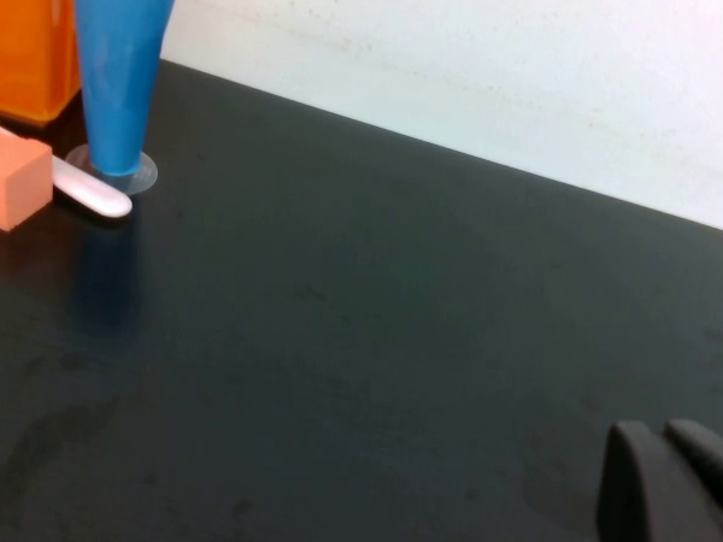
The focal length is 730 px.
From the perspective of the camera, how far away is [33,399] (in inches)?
12.99

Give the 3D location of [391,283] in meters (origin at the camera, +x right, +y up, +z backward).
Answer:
(0.018, -0.008, -0.455)

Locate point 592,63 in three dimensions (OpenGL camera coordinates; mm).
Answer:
(171, 155, -548)

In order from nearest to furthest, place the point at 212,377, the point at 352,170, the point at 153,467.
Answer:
1. the point at 153,467
2. the point at 212,377
3. the point at 352,170

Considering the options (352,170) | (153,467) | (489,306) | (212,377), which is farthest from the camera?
(352,170)

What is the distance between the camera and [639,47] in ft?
1.76

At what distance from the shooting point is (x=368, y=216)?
49.9 centimetres

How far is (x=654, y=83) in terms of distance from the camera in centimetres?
55.2

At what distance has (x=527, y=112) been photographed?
22.79 inches

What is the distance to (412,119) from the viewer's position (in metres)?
0.59

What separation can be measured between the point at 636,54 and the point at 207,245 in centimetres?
34.2

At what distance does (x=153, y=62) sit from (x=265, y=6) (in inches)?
6.53

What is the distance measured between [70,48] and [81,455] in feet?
0.91

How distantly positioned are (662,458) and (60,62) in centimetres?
46.0

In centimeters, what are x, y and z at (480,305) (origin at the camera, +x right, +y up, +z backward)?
(7.6, -2.2, -46.4)

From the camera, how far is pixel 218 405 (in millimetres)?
355

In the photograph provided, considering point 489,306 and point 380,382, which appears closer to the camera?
point 380,382

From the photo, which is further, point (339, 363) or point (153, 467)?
point (339, 363)

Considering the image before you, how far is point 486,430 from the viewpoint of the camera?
39.0cm

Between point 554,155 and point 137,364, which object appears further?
point 554,155

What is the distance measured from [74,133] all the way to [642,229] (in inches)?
16.93

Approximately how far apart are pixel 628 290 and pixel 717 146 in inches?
6.10

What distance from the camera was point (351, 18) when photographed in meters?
0.55
